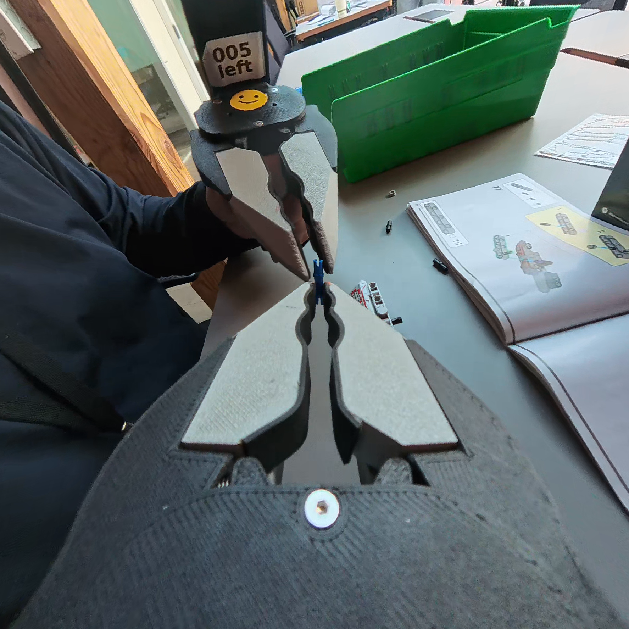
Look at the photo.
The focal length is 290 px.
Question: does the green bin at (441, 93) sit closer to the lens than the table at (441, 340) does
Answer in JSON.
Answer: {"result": false}

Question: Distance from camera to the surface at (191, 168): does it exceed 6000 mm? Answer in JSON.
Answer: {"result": false}

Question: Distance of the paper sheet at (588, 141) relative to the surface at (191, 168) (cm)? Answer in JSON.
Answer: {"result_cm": 372.1}

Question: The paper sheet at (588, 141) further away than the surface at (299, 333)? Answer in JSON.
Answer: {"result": true}

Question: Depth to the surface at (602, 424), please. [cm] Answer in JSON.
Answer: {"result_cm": 14.3}

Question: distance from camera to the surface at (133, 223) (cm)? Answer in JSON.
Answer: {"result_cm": 35.8}

